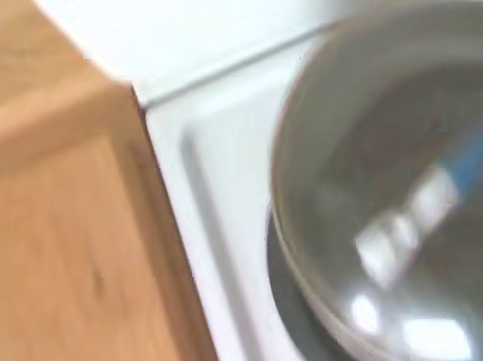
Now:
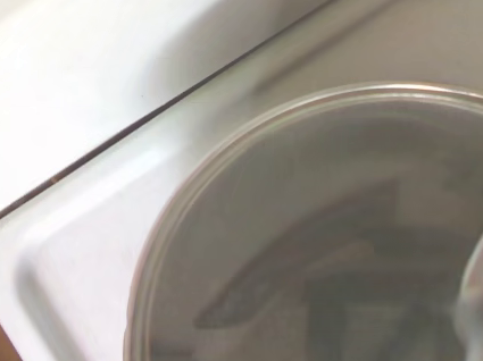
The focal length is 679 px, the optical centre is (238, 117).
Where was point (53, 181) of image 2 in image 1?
[221, 75]
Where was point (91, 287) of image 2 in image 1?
[232, 158]
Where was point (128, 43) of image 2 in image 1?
out of view
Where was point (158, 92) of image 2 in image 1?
[315, 12]
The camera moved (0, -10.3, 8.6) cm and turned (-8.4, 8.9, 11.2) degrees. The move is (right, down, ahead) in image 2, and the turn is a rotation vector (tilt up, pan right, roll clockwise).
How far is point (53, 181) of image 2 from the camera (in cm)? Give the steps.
Same point in image 1: (221, 75)
Lens distortion: small
Corrected for the turn = (221, 75) rotated by (8.4, -8.9, -11.2) degrees = (95, -13)
Shift in y = -13 − 181 = -194 px
Pixels from centre = -13 − 117 = -130 px
Depth = (focal length × move down − pixels from centre × move ahead) ÷ shift = (679 × (-10.3) − (-130) × 8.6) ÷ (-194) = (-6993.7 − (-1118)) ÷ (-194) = -5875.7 ÷ (-194) = 30.3 cm
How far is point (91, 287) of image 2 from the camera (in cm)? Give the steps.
Same point in image 1: (232, 158)
Lens distortion: small
Corrected for the turn = (232, 158) rotated by (8.4, -8.9, -11.2) degrees = (124, 69)
Shift in y = 69 − 287 = -218 px
Pixels from centre = 69 − 117 = -48 px
Depth = (focal length × move down − pixels from centre × move ahead) ÷ shift = (679 × (-10.3) − (-48) × 8.6) ÷ (-218) = (-6993.7 − (-412.8)) ÷ (-218) = -6580.9 ÷ (-218) = 30.2 cm
